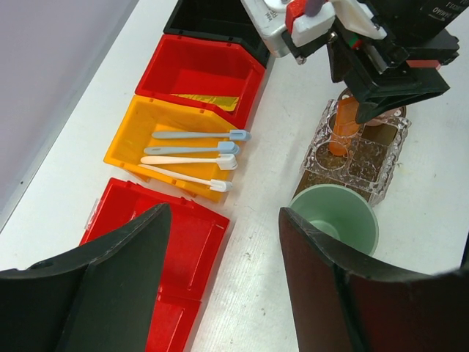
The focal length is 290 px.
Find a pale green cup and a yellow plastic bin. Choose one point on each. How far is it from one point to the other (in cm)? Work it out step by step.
Pale green cup: pixel (337, 213), depth ≈ 32.9 cm
Yellow plastic bin: pixel (117, 154), depth ≈ 44.4 cm
Difference in the image plane ≈ 30.7 cm
Depth difference = 44.4 − 32.9 = 11.5 cm
Straight-line distance = √(difference in the image plane² + depth difference²) = √(30.7² + 11.5²) = 32.8 cm
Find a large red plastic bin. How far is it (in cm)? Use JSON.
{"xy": [183, 242], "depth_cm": 45.1}
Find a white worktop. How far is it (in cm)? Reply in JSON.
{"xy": [264, 279], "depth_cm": 41.7}
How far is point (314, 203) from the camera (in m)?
0.317
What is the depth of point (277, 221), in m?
0.438
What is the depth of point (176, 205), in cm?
39.8
